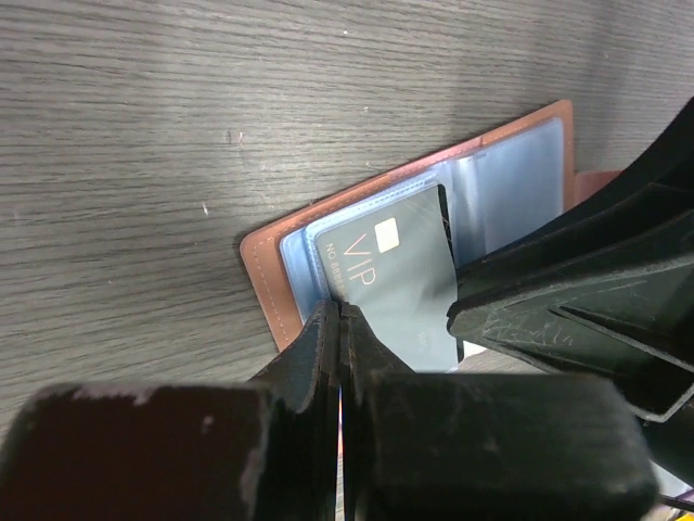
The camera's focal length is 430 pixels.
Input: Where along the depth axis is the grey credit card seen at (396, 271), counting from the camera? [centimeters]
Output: Roughly 16.0 centimeters
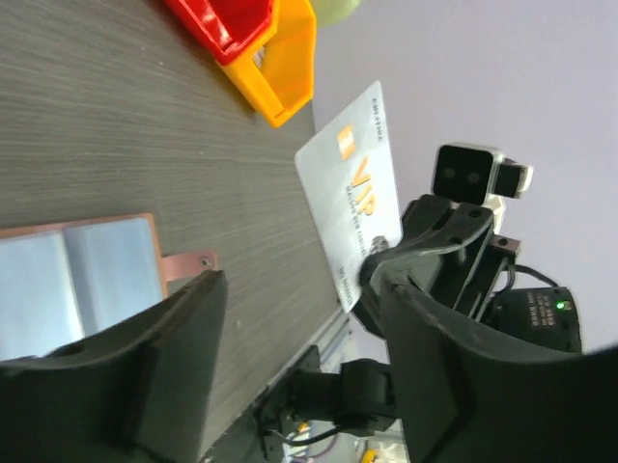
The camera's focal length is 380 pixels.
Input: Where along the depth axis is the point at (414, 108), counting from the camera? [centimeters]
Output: Roughly 69.6 centimeters
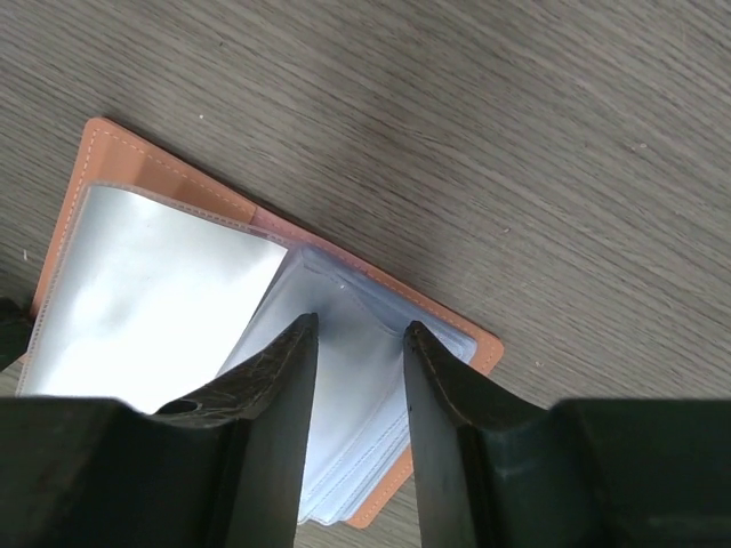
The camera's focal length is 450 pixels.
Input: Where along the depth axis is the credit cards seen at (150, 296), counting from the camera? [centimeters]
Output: Roughly 14.1 centimeters
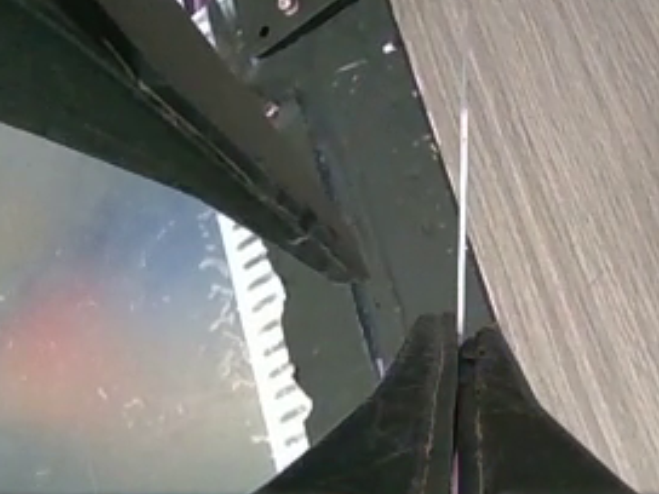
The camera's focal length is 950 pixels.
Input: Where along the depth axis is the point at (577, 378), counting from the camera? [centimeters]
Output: Roughly 35.0 centimeters
